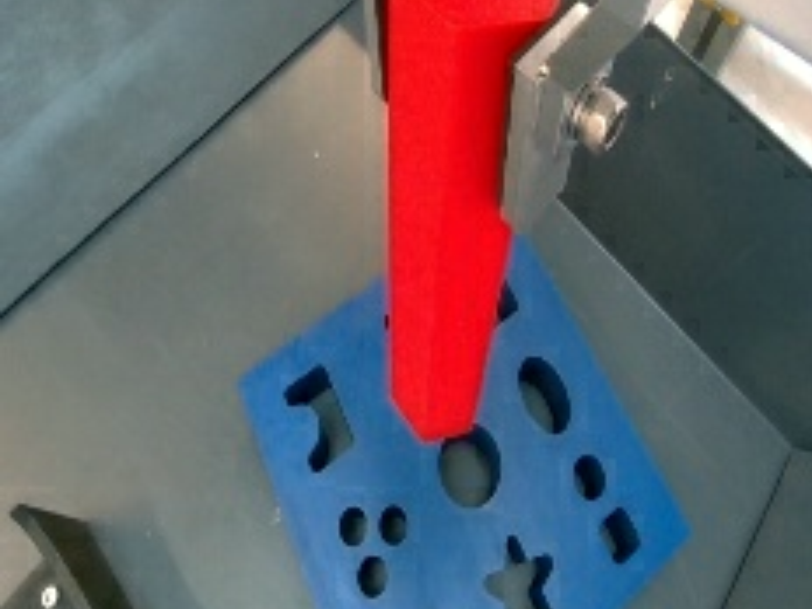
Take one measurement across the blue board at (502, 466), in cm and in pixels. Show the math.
True span ≈ 23.5 cm
Edge pixels: (295, 543), (627, 421)
Span in the image = √((627 − 295)² + (543 − 421)²) = 354 px
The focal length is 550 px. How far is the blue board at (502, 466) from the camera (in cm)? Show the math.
Distance = focal length × true span ÷ span in the image = 550 × 23.5 ÷ 354 = 36.5 cm
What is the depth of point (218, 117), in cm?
51.2
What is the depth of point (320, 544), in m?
0.351
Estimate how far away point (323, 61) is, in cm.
54.6
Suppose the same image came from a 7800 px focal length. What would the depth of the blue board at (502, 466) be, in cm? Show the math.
Distance = focal length × true span ÷ span in the image = 7800 × 23.5 ÷ 354 = 517.8 cm
